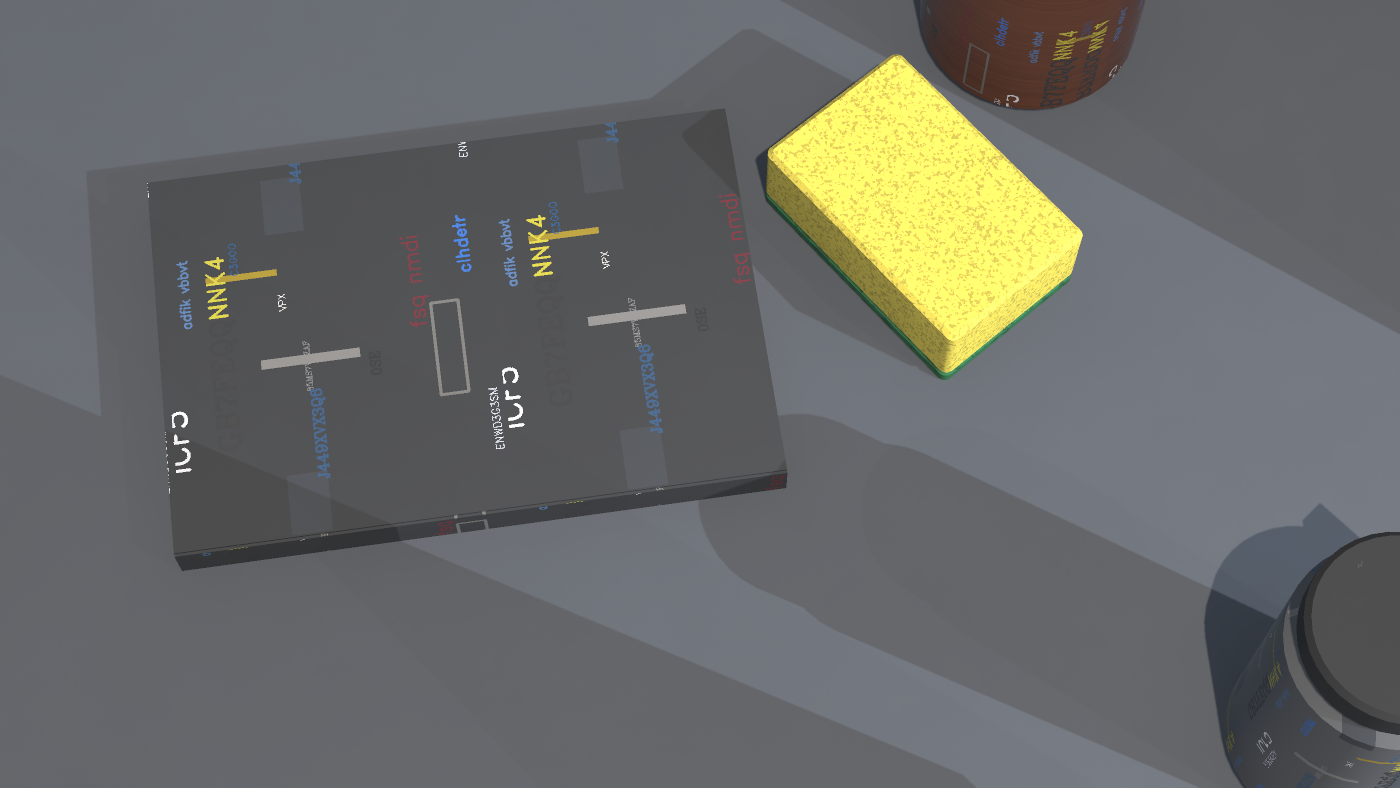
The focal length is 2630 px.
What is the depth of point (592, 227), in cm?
99.3
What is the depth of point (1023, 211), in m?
0.970
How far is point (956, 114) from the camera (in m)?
0.986
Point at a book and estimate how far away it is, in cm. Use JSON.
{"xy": [459, 339], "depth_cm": 97.4}
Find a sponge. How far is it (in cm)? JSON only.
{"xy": [921, 215], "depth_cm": 96.9}
